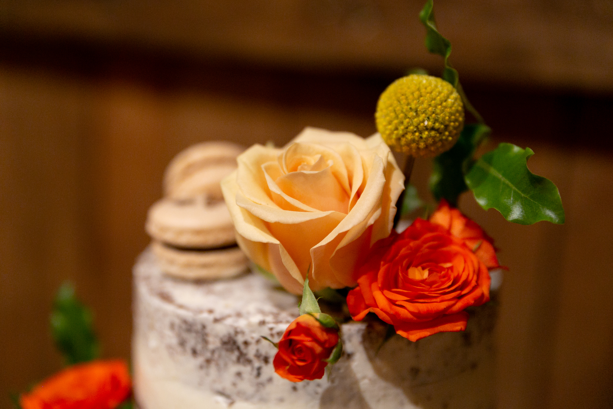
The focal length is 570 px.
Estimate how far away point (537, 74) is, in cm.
37.5
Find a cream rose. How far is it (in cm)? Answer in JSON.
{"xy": [313, 205], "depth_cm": 21.8}
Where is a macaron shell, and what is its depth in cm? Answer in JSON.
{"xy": [200, 262], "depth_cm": 27.3}
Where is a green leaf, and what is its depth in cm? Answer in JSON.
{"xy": [513, 186], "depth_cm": 21.5}
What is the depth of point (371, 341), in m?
0.224
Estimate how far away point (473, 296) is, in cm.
19.8
